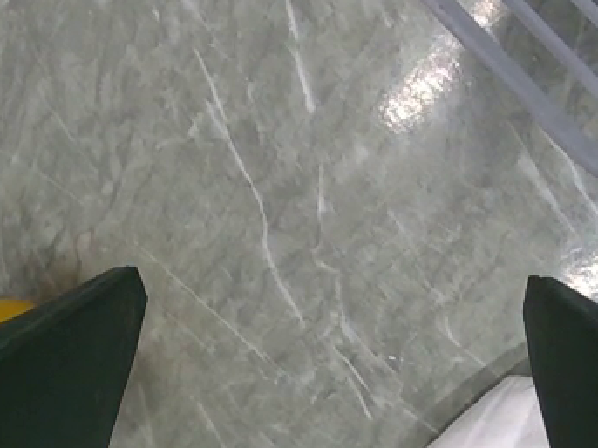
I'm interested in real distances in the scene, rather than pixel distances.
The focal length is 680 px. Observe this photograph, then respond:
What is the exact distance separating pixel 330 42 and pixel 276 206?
78 millimetres

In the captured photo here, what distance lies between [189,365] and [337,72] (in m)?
0.185

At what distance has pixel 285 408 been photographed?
35.1 cm

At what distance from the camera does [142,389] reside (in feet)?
1.301

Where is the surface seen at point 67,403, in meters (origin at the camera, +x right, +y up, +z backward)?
(-0.038, -0.030, -0.118)

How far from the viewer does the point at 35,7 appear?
32.2 centimetres

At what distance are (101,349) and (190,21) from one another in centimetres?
18.8

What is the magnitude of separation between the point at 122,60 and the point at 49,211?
10.6 centimetres

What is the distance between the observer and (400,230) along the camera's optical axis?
279 millimetres

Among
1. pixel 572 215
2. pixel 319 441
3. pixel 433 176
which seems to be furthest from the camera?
pixel 319 441

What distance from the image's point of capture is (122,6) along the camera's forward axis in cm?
29.9

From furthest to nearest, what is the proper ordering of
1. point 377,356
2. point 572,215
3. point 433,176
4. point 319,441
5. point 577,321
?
point 319,441 → point 377,356 → point 433,176 → point 572,215 → point 577,321

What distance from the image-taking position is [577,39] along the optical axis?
0.218 metres

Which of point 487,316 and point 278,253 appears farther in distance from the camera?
point 278,253

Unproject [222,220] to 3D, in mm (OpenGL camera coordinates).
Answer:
(-35, 2, -320)

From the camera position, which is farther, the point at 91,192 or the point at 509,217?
the point at 91,192

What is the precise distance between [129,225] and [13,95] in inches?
3.44

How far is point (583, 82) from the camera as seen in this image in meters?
0.222

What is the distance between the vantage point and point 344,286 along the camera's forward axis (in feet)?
0.993

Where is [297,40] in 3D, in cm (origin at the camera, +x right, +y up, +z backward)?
(0.0, 7.2, -26.7)

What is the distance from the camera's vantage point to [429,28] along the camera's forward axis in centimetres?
24.0

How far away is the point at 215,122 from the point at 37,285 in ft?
0.560

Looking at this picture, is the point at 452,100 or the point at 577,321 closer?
the point at 577,321
